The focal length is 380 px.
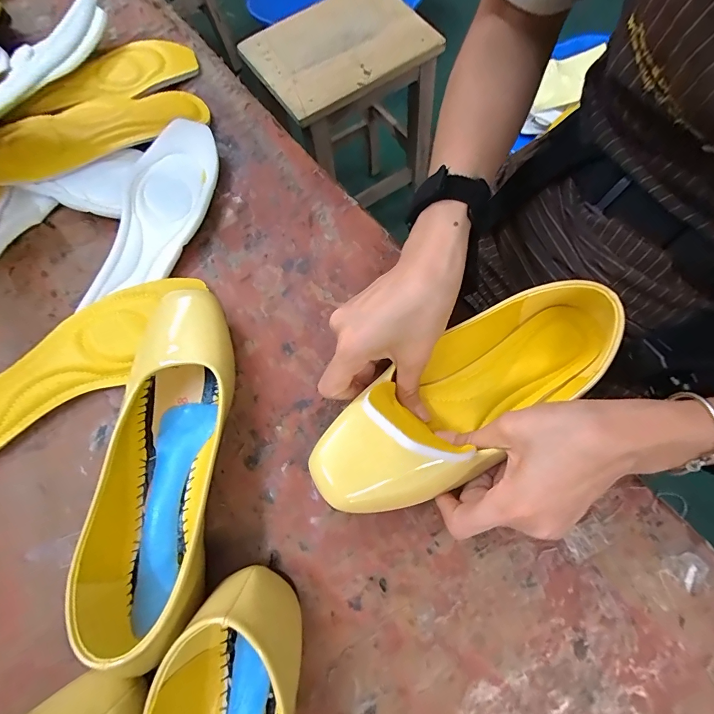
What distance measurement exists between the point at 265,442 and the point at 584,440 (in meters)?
0.22

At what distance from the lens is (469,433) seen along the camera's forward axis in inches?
10.88

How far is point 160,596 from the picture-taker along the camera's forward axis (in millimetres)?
256

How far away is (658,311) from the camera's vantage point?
32.6 cm

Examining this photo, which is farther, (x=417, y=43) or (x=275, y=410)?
(x=417, y=43)

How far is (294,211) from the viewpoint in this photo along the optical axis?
0.37 metres

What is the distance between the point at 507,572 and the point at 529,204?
31.6cm

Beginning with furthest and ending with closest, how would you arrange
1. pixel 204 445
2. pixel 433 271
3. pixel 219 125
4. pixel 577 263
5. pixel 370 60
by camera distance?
pixel 370 60 > pixel 219 125 > pixel 577 263 > pixel 204 445 > pixel 433 271

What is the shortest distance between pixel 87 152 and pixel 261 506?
14.57 inches

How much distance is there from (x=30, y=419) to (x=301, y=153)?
339 millimetres

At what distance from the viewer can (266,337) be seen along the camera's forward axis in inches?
12.89

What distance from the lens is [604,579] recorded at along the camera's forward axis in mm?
265

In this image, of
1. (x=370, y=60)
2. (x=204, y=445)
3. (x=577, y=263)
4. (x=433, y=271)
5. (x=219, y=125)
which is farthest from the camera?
(x=370, y=60)

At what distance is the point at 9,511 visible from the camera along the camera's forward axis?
29.2 cm

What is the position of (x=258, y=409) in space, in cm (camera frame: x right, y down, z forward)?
(-7.9, 4.2, 30.7)

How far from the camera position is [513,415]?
0.827 feet

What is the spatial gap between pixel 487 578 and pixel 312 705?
14.0 cm

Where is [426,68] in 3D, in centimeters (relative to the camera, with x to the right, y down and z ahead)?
(13.8, -57.1, 75.8)

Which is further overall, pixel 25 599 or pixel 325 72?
pixel 325 72

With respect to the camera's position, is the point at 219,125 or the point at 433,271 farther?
the point at 219,125

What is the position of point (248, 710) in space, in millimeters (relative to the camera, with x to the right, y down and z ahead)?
(-68, 221, 239)

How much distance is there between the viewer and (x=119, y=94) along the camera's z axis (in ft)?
1.35

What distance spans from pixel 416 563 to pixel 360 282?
0.742 ft
